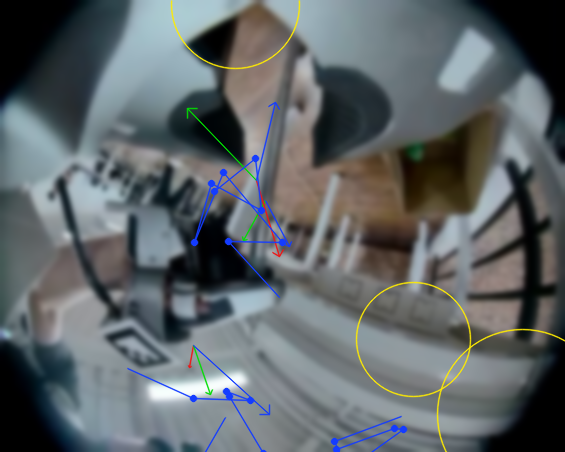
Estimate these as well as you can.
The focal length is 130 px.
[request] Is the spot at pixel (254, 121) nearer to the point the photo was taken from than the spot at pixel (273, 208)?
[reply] yes
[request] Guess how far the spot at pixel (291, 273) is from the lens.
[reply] 24 inches
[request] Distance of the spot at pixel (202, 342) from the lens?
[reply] 78 inches
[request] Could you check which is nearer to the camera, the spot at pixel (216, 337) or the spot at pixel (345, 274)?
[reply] the spot at pixel (345, 274)
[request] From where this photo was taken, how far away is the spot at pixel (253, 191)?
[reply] 16 inches
